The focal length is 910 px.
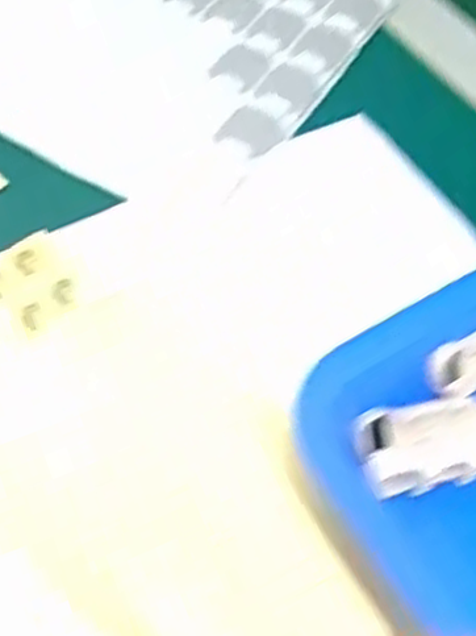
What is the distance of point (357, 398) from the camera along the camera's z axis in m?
0.331

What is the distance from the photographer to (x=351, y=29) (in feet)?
1.560

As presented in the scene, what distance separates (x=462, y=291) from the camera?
0.350 m

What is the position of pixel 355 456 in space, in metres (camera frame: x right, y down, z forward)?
(0.041, 0.048, 0.327)

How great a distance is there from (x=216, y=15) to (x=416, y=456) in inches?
10.44

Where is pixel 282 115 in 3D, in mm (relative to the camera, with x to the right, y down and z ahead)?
(21, -97, 434)

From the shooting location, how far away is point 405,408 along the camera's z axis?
1.110 ft

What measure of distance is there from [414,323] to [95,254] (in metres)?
0.134

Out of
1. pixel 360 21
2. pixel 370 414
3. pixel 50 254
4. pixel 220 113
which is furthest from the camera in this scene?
pixel 360 21

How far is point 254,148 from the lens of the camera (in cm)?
42.2

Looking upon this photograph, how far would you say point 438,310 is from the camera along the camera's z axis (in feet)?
1.132

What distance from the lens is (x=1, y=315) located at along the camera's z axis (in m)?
0.358

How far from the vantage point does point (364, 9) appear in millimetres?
484

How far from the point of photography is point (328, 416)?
324 millimetres

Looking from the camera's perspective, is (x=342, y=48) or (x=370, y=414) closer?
(x=370, y=414)

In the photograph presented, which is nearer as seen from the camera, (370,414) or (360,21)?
(370,414)

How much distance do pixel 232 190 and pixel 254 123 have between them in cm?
4.3

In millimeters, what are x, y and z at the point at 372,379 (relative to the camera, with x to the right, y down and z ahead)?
(48, 22, 334)

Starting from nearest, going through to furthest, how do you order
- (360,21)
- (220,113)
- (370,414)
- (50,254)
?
(370,414) < (50,254) < (220,113) < (360,21)

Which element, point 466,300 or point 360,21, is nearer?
point 466,300

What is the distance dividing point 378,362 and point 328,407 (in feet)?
0.086

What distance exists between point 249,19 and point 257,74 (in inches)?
1.64

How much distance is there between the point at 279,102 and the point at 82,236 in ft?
0.406
